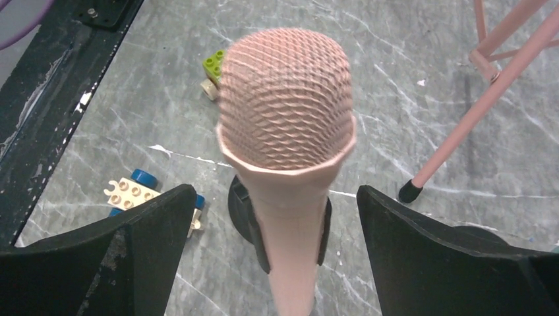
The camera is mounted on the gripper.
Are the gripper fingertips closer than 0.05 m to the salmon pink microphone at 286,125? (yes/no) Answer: no
